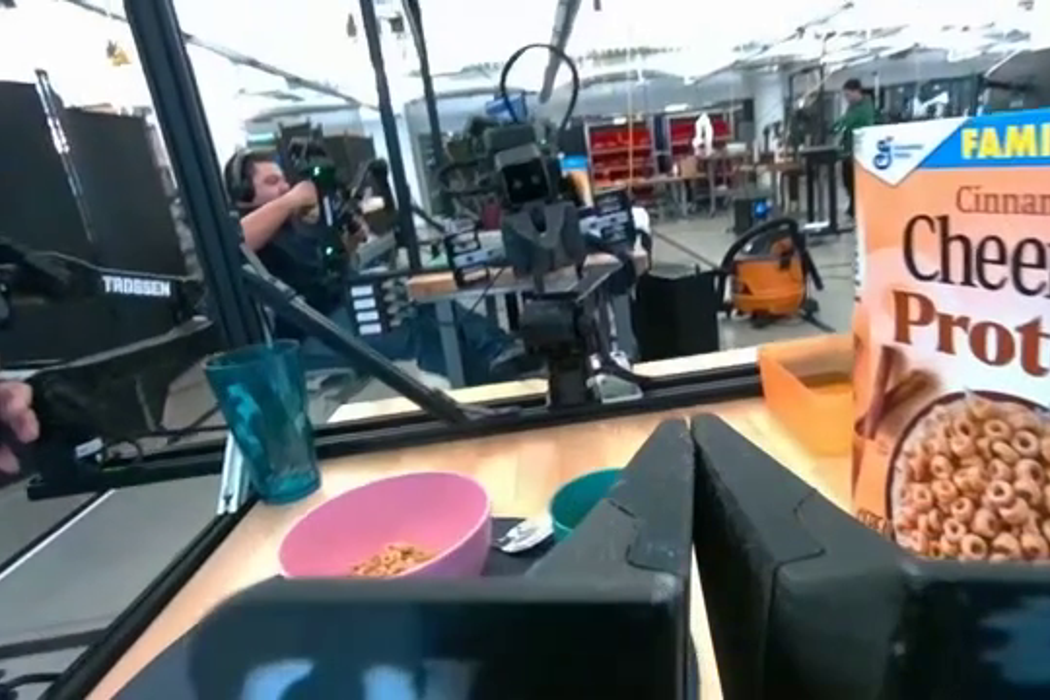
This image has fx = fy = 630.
1. real length of the translucent blue cup near column 257, row 380?
A) 245 mm
B) 169 mm
B
